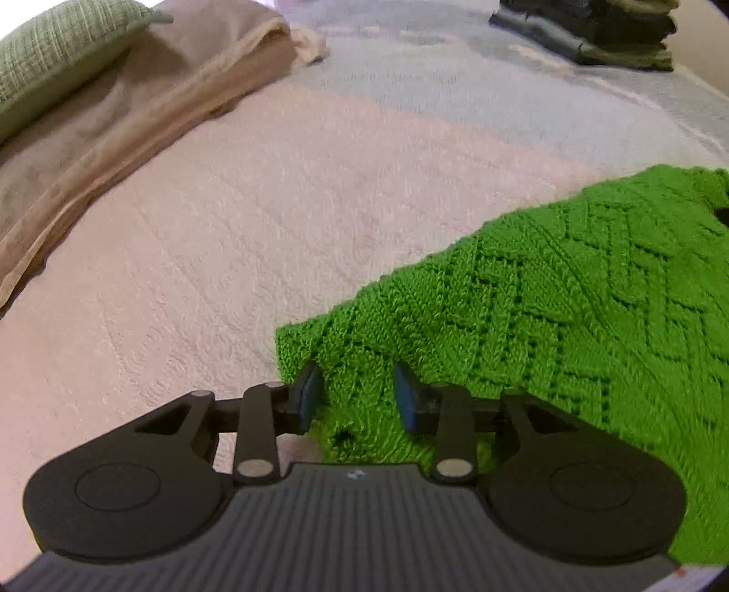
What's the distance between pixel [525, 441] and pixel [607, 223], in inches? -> approximately 5.4 inches
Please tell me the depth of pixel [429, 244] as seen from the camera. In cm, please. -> approximately 19.5 centimetres
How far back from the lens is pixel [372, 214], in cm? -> approximately 21.5 centimetres
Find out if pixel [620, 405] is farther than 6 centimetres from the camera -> yep
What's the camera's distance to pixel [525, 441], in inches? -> approximately 2.7 inches
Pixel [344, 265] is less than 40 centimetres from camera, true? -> yep
